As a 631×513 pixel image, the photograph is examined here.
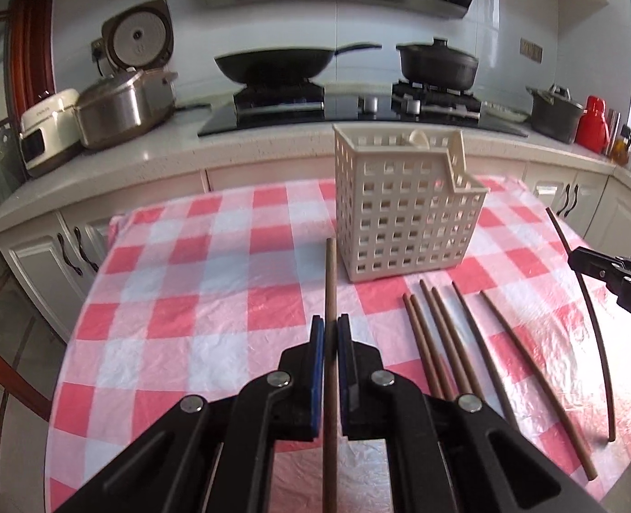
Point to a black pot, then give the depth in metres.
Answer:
(439,65), 0.555 metres

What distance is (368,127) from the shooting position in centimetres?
26.8

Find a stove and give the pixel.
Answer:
(355, 106)

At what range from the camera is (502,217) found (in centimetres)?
40.2

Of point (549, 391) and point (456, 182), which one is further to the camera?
point (456, 182)

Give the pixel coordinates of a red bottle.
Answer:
(594,122)

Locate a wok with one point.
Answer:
[277,63]

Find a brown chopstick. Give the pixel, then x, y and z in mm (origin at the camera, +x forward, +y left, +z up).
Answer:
(331, 284), at (147, -8, -15)

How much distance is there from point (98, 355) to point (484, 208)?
599 mm

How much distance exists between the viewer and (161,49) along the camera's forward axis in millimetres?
624

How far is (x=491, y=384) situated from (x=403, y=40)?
3.668ft

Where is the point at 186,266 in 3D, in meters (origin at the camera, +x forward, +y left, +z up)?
(0.329, 0.162, -0.013)

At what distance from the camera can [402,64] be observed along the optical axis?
64.1 cm

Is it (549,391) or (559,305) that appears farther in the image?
(559,305)

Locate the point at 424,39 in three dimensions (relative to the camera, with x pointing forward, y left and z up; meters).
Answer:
(0.788, -0.409, 0.845)

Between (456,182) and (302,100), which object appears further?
(302,100)

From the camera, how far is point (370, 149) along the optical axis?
0.661ft

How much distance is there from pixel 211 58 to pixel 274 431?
3.517 ft

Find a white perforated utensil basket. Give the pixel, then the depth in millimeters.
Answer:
(407, 211), 245 millimeters

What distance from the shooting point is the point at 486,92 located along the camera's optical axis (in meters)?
0.941

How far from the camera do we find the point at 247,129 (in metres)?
0.478

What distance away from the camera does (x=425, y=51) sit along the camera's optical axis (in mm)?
546

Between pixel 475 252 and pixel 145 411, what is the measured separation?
1.367ft
